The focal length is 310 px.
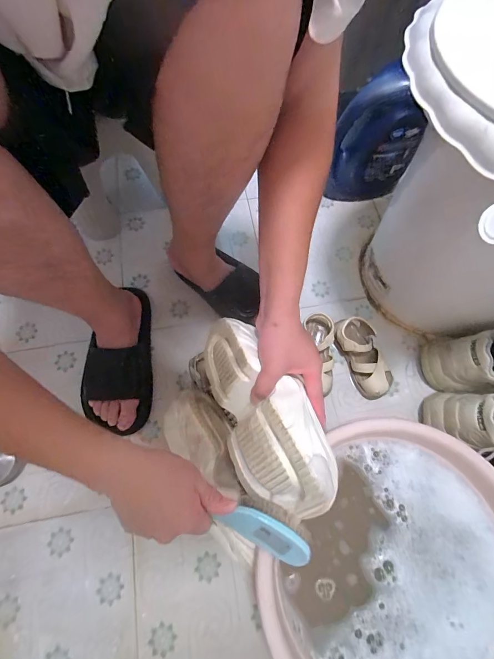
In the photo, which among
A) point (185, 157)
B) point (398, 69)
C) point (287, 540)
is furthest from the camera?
point (398, 69)

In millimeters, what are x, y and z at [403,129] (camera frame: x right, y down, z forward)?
(295, -376, 590)

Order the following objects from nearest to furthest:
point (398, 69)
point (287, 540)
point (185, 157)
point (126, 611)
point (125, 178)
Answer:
1. point (185, 157)
2. point (287, 540)
3. point (126, 611)
4. point (398, 69)
5. point (125, 178)

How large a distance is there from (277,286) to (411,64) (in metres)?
0.253

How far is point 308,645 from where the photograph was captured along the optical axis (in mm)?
383

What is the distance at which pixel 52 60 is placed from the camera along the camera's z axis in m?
0.234

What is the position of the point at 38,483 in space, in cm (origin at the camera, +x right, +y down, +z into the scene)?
(-34.8, 25.7, 52.3)

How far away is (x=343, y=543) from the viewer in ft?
1.384

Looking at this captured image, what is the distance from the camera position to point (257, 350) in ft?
1.359

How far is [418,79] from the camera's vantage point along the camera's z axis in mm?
299

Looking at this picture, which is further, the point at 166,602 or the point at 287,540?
the point at 166,602

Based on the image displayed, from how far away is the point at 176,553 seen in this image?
497mm

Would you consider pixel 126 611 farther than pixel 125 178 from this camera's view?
No

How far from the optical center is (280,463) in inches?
13.49

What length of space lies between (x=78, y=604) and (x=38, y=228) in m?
0.536

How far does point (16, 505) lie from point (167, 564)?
10.42 inches

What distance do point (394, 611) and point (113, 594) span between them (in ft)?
1.306

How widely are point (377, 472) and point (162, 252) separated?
575mm

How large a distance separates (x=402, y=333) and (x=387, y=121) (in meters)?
0.403

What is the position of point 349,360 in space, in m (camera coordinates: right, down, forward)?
(0.197, 0.059, 0.604)

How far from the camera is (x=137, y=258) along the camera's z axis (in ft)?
2.208

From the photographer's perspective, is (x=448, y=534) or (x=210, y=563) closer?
(x=448, y=534)

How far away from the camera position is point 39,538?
1.615ft
